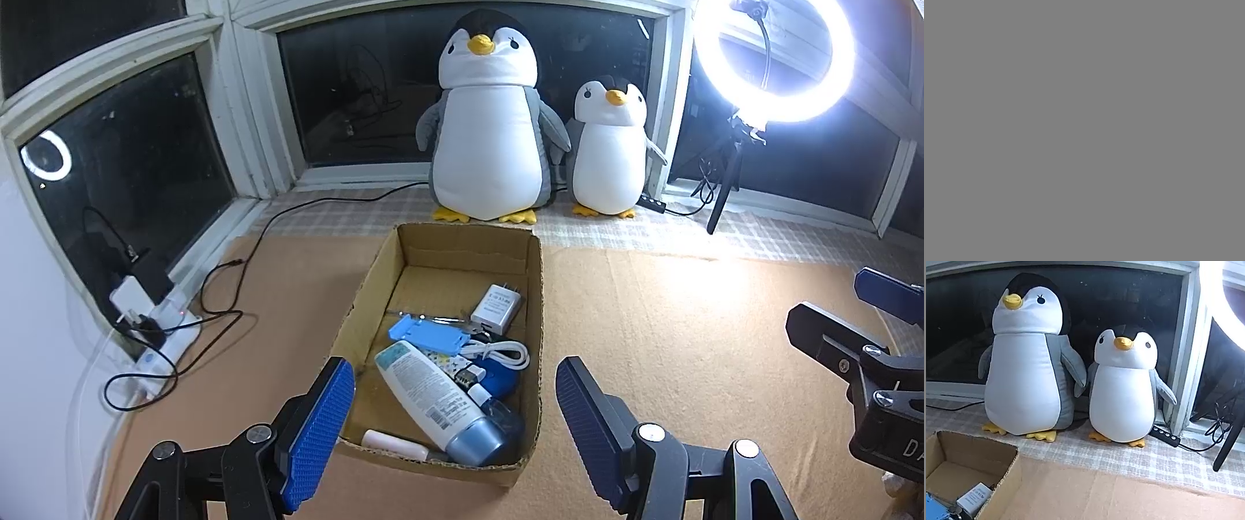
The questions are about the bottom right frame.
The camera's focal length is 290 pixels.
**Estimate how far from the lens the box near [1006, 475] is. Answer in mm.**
347 millimetres

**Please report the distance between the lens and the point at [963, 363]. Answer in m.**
0.683 metres

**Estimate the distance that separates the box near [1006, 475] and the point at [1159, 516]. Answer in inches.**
8.8 inches

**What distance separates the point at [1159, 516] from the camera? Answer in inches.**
14.6 inches

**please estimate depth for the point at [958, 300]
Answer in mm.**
607 millimetres

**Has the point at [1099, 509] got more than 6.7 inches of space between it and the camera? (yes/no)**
Yes

